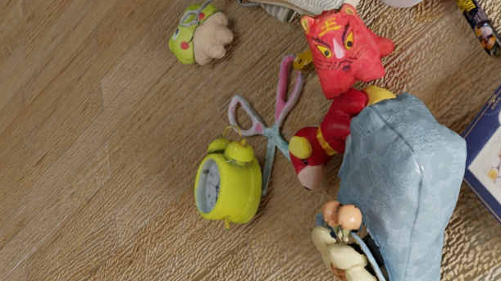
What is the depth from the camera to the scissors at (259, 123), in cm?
91.5
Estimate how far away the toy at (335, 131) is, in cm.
78.7
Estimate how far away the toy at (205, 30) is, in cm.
104.3
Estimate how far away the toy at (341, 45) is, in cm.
80.3
